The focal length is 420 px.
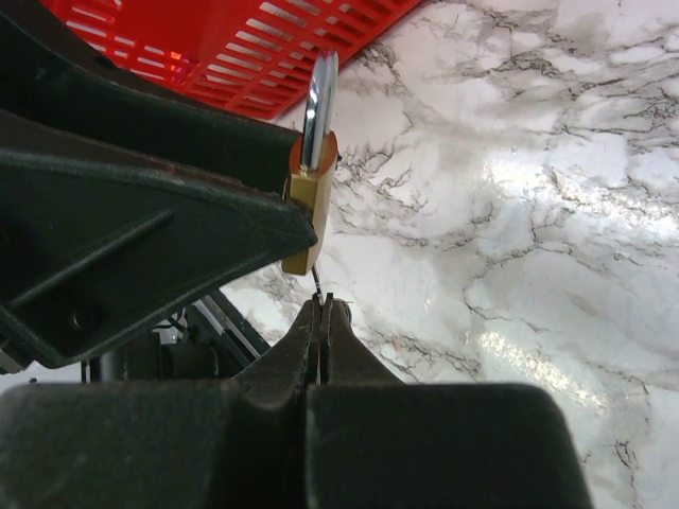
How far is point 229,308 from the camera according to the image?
19.75 inches

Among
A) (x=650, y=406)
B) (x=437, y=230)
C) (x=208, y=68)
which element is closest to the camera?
(x=650, y=406)

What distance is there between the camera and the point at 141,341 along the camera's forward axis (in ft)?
1.383

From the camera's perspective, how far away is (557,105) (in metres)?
0.250

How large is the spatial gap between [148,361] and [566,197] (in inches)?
15.55

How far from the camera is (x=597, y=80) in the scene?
0.235 meters

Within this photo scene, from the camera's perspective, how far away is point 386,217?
1.108 ft

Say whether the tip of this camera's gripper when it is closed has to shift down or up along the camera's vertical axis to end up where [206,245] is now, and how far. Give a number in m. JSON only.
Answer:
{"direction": "up", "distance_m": 0.023}

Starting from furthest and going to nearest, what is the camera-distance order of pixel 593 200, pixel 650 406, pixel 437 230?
pixel 437 230, pixel 593 200, pixel 650 406

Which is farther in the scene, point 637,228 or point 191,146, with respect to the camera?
point 637,228

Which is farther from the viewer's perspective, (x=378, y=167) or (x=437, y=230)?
(x=378, y=167)

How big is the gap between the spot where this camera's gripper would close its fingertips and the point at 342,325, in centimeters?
3.2

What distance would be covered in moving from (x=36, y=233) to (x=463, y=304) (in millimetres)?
243

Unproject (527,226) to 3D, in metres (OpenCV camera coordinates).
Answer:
(0.115, -0.019, 0.257)

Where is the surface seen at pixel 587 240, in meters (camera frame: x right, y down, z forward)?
(0.138, -0.009, 0.233)

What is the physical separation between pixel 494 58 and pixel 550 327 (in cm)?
18.1

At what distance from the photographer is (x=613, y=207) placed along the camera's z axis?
8.85 inches

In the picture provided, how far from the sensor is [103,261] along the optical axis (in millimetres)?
110

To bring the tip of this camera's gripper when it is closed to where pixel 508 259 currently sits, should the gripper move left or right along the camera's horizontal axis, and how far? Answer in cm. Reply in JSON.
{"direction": "right", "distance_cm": 11.2}

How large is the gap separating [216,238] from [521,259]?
0.685 feet

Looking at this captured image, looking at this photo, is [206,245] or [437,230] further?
[437,230]

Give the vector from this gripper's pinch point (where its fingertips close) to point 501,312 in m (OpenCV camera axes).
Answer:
(0.107, 0.016, 0.115)

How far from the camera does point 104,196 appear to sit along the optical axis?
0.324 feet

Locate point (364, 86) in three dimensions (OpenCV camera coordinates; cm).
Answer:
(2.0, -15.1, 36.8)

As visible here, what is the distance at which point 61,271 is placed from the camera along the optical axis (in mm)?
106

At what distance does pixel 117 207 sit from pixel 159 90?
0.175 feet

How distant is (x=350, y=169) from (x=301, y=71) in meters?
0.104
